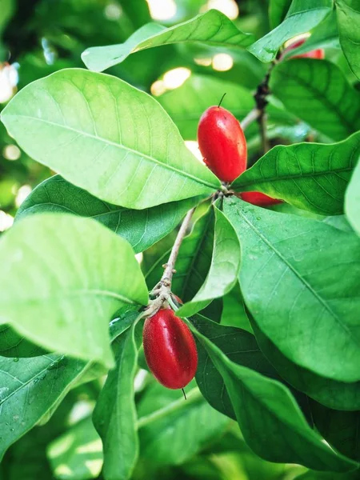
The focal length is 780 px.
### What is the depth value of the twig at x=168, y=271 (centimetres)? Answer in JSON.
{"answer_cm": 25.0}

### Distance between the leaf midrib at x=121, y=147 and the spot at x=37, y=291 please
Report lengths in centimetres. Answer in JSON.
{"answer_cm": 6.9}

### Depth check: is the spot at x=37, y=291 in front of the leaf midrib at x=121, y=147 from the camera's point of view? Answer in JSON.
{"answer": true}

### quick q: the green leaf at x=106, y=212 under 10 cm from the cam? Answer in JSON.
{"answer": false}

